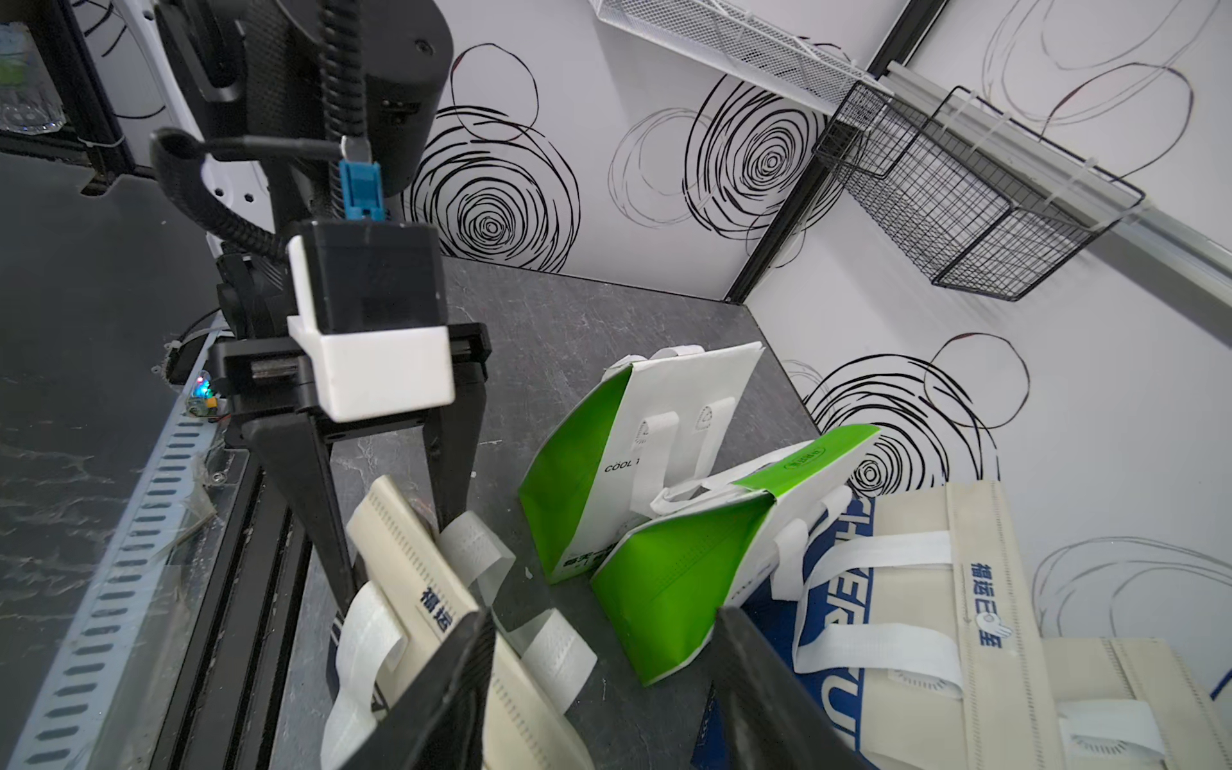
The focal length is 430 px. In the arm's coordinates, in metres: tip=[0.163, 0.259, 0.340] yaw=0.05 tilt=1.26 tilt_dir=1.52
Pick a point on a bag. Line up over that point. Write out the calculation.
Bag: pixel (639, 439)
Spot straight below the gripper: (549, 687)
Offset right in the picture ≈ 0.064 m
Offset up in the picture ≈ 0.153 m
Picture right, in the arm's axes = (cos(yaw), sin(yaw)) = (cos(0.05), sin(0.05)) = (0.999, 0.050)
Picture up, in the arm's axes = (-sin(yaw), cos(yaw)) = (-0.050, 0.999)
Move = offset right · picture right + offset up · picture up = 0.064 · (0.999, 0.050) + 0.153 · (-0.050, 0.999) = (0.056, 0.156) m
New position = tip + move = (0.163, 0.259) + (0.056, 0.156) = (0.219, 0.415) m
Length of the move = √(0.056² + 0.156²) = 0.166 m
Already lined up (within 0.02 m)? 0.166 ≥ 0.02, so no
